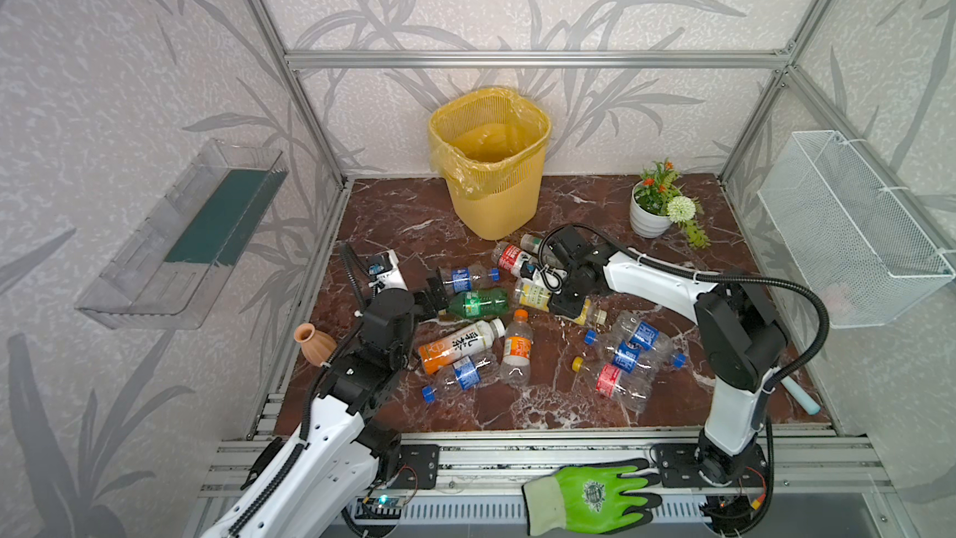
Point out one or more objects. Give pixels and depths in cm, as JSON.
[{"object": "orange white tea bottle", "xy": [435, 354], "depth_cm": 83.4}, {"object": "white flower pot", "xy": [649, 224], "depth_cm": 102.4}, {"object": "artificial green flowering plant", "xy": [658, 191], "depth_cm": 99.1}]
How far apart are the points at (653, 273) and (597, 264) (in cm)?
10.0
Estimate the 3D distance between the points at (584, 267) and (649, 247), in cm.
44.8
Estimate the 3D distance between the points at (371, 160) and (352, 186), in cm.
9.7
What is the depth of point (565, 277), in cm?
80.5
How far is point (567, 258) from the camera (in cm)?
76.6
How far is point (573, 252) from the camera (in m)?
0.747
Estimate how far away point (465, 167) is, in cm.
85.0
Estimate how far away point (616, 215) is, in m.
1.140
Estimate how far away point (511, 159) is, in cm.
85.6
